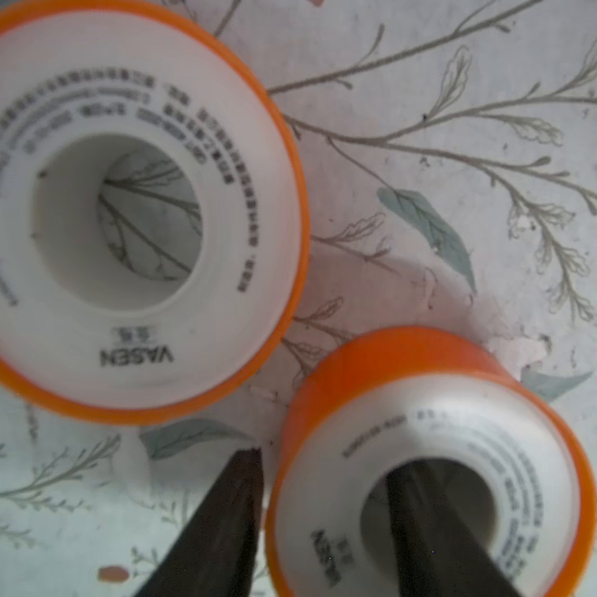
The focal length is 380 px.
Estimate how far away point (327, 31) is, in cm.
9.0
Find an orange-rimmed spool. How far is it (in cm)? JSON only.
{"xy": [435, 434], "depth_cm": 7.2}
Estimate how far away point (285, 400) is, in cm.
9.9
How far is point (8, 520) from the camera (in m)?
0.104
